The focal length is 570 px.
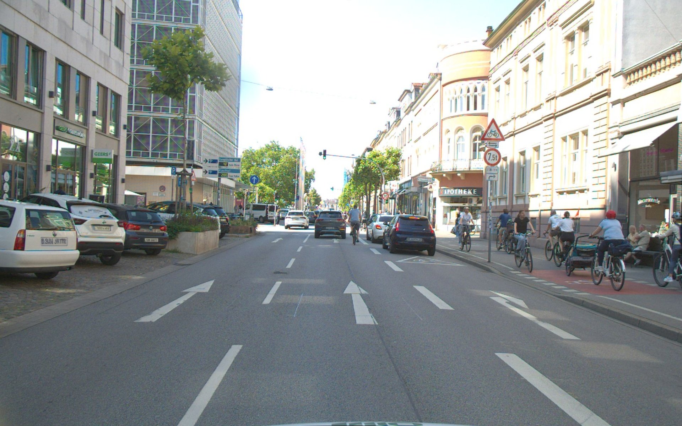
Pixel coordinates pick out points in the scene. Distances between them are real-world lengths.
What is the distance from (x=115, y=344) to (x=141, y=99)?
56607 mm

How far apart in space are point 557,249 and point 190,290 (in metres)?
13.5

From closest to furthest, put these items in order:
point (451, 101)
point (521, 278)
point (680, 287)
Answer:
point (680, 287)
point (521, 278)
point (451, 101)

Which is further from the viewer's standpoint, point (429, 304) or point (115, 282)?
point (115, 282)

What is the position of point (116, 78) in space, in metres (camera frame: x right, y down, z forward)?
(-14.16, -7.70, 35.35)

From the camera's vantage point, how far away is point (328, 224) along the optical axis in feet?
103

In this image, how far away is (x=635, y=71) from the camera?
19698 millimetres

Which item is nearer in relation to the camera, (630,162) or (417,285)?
(417,285)

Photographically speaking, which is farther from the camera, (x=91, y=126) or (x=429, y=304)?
(x=91, y=126)

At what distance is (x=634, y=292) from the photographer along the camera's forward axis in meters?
12.2

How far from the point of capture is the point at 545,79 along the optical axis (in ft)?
90.3

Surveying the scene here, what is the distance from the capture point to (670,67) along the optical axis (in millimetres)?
20541

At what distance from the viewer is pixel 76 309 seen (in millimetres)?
8986

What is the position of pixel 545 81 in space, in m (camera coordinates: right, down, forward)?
(9.52, -5.86, 27.47)

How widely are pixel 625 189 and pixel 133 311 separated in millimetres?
17404

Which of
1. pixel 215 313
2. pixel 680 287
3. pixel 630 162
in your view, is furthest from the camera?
pixel 630 162

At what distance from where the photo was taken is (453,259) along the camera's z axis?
2077cm

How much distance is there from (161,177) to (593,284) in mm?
44738

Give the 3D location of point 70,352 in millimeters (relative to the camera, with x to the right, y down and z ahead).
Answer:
(-2978, 1470, 6190)

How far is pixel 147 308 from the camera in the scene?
8923 mm

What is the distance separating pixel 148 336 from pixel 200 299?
298 cm

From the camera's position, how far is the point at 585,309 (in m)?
10.5

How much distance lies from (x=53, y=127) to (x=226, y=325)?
23.9 m
